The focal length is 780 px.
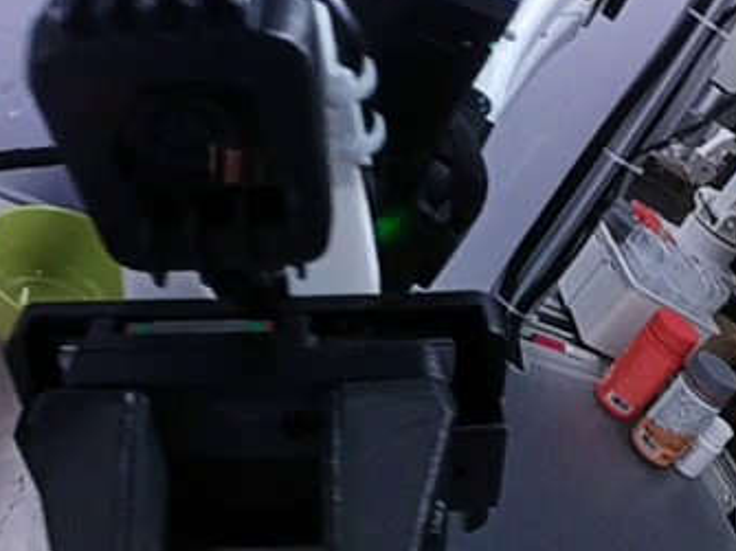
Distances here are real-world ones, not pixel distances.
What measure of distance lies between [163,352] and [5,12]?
0.519 m

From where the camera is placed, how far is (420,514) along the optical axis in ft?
0.374

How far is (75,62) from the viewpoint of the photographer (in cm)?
8.2

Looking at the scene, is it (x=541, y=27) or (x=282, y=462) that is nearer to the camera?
(x=282, y=462)

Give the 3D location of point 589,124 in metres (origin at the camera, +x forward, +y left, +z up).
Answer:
(0.659, -0.196, 0.133)

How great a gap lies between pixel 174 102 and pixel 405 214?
5.41 inches

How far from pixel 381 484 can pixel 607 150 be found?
1.966 ft

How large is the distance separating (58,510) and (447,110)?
0.139 m

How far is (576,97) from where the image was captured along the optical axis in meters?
0.643

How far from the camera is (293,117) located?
0.302 feet

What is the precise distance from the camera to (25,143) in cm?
60.3

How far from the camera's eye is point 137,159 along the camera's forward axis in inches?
3.82

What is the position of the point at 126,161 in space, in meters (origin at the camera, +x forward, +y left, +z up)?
(0.097, 0.031, 0.014)

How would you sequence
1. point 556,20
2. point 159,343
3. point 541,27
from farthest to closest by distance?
1. point 556,20
2. point 541,27
3. point 159,343

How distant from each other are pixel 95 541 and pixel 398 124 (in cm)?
13.5

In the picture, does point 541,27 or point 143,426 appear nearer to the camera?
point 143,426

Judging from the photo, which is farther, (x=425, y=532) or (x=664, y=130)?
(x=664, y=130)

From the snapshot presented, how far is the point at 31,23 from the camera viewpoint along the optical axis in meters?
0.546

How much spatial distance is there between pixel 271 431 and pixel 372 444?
0.94 inches

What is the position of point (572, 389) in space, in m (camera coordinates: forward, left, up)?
(0.729, -0.196, -0.112)

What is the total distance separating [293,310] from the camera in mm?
147

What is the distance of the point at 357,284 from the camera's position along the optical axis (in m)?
0.152

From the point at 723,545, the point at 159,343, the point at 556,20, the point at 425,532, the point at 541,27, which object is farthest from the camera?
the point at 723,545
